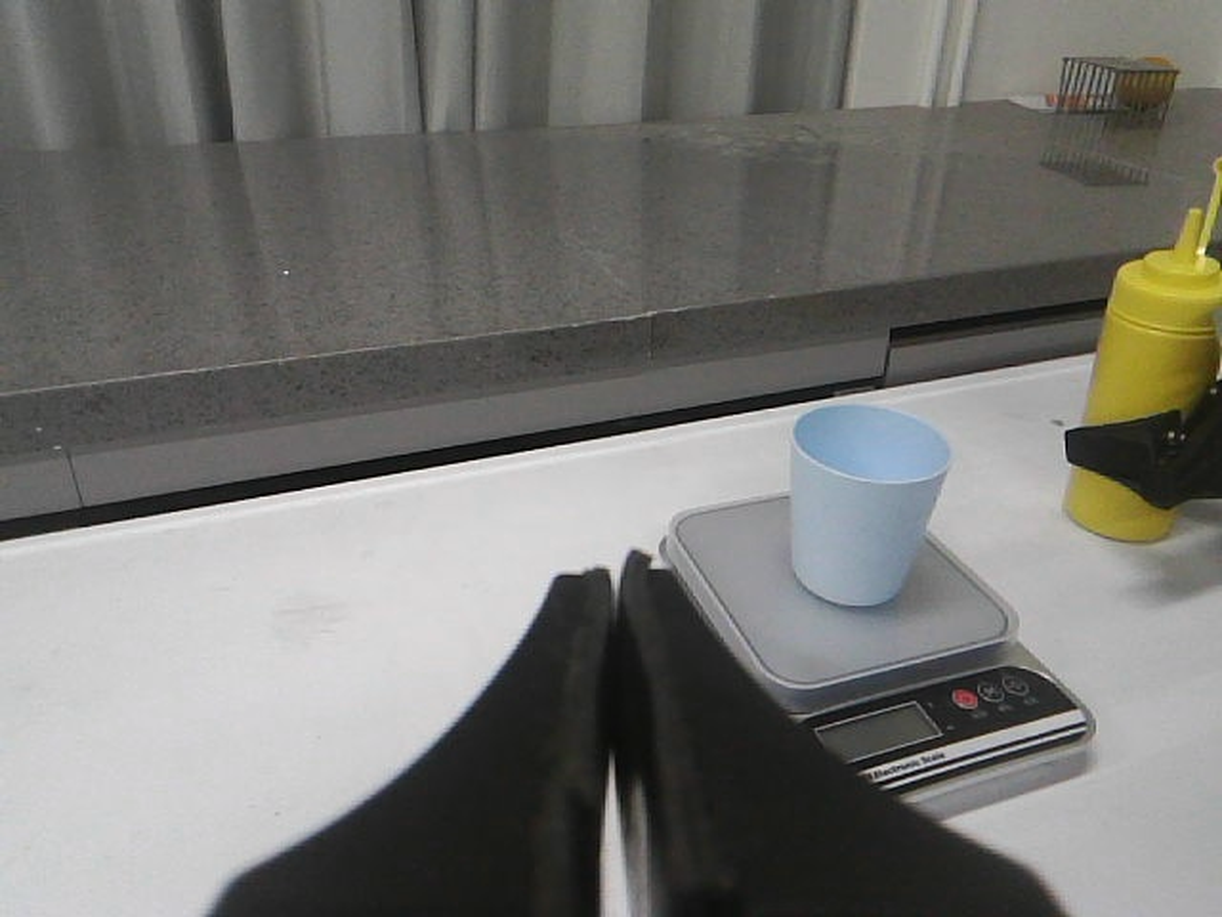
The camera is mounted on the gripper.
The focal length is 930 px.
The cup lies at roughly 49.0 cm from the camera.
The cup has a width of 6.6 cm.
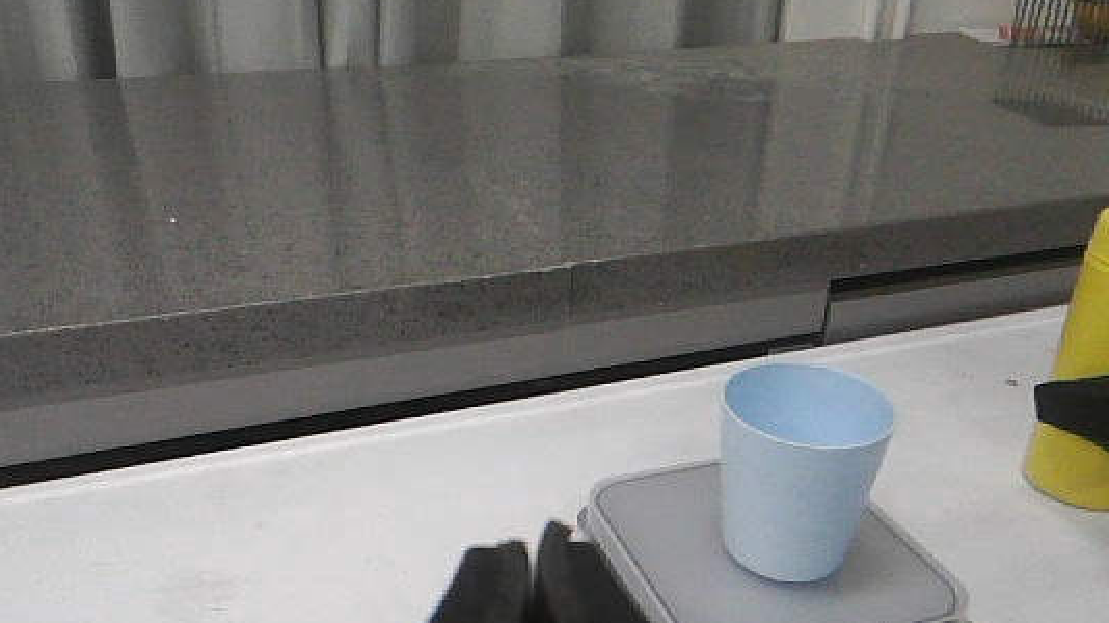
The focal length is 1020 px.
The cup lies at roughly 48.6 cm from the camera.
